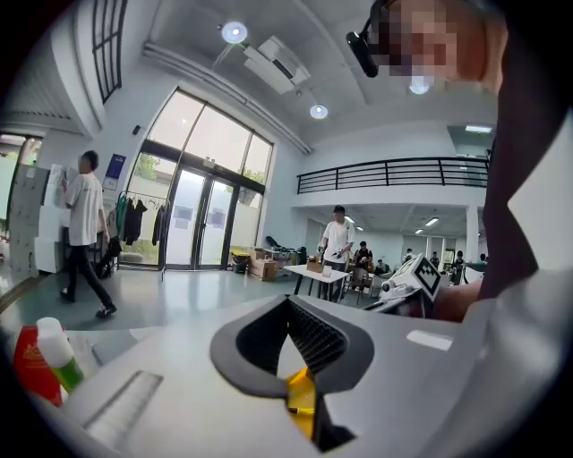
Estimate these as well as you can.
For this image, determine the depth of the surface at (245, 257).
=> 11.6 ft
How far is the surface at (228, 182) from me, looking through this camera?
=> 11.2 ft
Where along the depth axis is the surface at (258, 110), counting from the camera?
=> 10.4 ft
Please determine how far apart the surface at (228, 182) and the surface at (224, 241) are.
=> 5.3 ft
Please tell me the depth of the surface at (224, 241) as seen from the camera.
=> 11.3 ft
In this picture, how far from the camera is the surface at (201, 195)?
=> 9.6 ft
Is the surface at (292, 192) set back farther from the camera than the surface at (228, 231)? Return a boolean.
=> true
